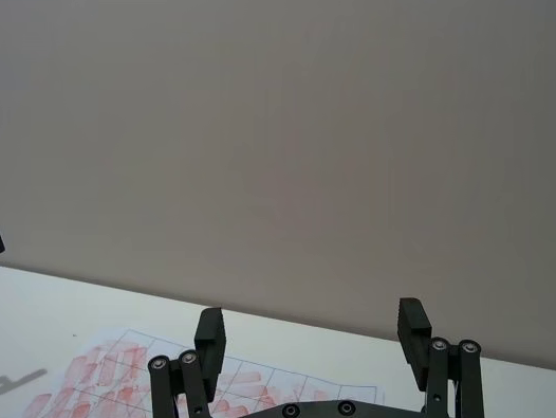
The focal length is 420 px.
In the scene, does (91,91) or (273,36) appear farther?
(91,91)

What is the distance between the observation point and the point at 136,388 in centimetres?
37.6

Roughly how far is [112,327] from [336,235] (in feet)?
0.842

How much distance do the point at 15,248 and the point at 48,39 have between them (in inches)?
10.93

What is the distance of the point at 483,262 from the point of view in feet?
1.197

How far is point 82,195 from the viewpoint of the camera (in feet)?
1.579

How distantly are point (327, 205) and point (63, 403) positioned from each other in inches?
11.26

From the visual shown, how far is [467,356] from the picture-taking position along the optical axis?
0.133m

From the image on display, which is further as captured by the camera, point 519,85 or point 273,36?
point 273,36

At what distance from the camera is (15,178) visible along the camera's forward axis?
0.503 m

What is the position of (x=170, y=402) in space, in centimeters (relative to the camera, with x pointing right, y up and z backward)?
(-3.2, -5.8, -12.6)

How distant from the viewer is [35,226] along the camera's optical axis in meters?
0.524

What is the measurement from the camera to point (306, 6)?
329 millimetres

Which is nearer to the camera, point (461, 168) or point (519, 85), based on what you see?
point (519, 85)

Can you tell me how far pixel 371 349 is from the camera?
0.410 meters

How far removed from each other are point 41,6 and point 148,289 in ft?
1.025

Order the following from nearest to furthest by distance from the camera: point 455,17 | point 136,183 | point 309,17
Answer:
point 455,17 < point 309,17 < point 136,183

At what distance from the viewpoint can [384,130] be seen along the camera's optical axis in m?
0.347

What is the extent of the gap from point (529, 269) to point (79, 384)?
0.413 meters

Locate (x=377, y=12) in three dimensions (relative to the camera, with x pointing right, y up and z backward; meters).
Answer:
(0.077, 0.151, -0.314)

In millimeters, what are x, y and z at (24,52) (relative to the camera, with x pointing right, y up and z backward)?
(-254, 158, -429)

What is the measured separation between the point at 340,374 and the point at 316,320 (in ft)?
0.240

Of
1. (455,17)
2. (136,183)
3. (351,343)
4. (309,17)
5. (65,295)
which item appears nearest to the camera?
(455,17)
